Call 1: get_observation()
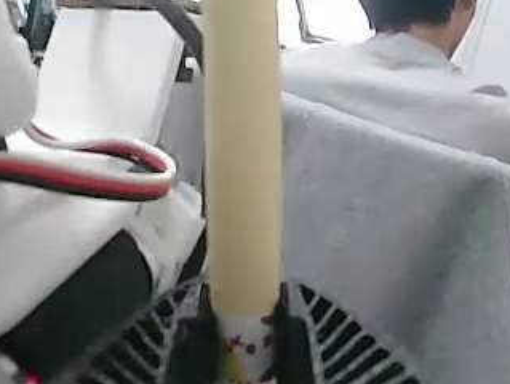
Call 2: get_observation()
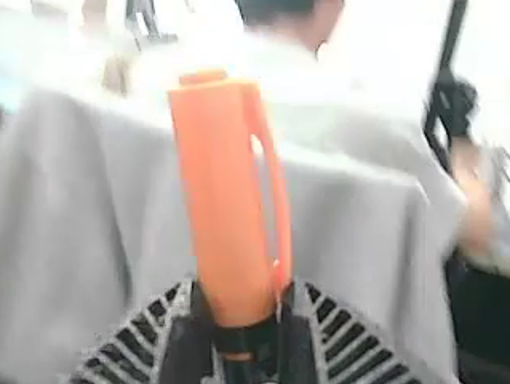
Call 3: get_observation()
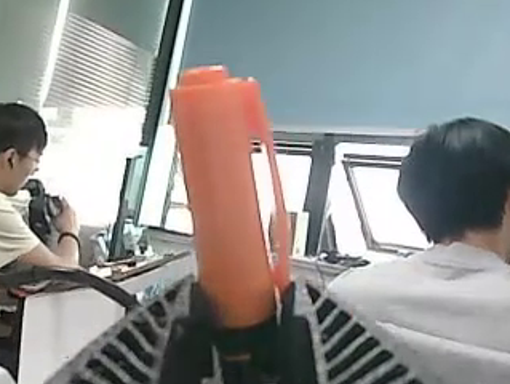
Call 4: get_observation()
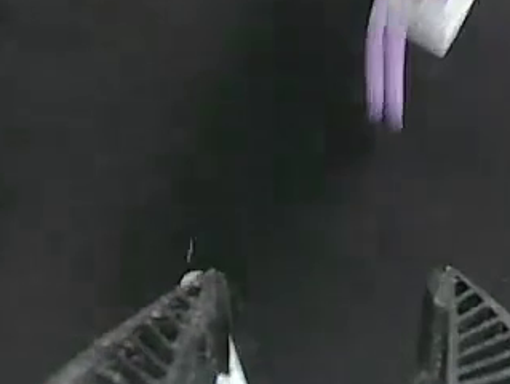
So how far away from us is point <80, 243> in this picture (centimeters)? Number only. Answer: 24.9
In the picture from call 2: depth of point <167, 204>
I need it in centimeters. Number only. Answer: 81.5
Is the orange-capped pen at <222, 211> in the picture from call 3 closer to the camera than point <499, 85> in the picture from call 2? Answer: Yes
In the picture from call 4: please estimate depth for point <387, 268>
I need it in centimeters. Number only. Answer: 27.7
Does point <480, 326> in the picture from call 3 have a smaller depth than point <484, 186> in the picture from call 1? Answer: No
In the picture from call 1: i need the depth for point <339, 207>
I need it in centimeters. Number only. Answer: 73.1
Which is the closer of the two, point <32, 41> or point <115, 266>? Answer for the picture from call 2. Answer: point <115, 266>
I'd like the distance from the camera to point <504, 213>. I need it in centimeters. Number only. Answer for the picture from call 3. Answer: 102.7
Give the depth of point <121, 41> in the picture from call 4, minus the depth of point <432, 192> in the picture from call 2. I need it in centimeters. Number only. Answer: -55.6
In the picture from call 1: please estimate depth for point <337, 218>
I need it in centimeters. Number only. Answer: 73.0
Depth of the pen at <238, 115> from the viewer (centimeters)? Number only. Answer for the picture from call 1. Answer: 10.8
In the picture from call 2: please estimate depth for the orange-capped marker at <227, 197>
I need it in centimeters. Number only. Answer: 13.1
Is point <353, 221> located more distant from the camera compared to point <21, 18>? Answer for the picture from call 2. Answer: No
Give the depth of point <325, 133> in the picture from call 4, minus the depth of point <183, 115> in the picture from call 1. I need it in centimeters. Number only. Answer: -54.4
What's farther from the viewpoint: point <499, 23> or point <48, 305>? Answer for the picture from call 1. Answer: point <499, 23>
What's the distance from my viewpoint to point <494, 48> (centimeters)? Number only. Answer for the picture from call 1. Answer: 235.5
